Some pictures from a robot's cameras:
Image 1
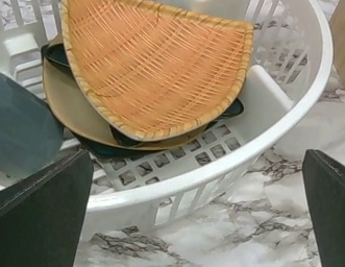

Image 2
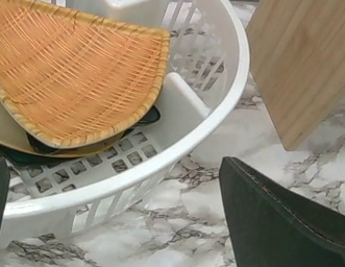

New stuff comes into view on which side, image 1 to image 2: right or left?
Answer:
right
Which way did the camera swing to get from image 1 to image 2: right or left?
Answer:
right
